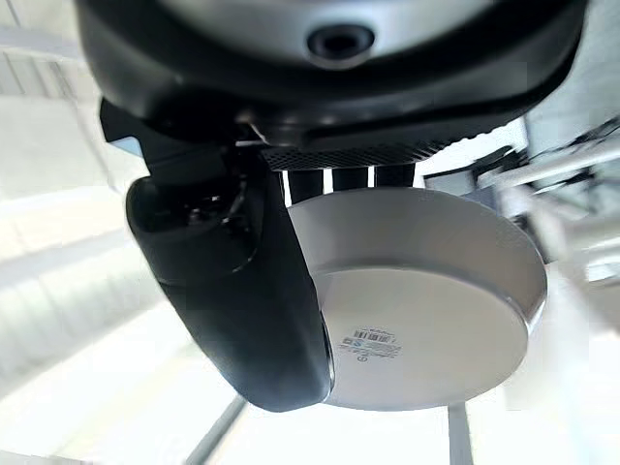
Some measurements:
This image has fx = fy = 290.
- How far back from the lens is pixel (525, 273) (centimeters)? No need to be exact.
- 14 centimeters
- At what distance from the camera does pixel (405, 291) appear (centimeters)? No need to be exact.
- 12 centimeters
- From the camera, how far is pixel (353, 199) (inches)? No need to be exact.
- 5 inches
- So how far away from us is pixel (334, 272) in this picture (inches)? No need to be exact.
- 5 inches
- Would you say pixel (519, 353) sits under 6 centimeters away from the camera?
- No
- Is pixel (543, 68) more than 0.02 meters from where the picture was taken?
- Yes
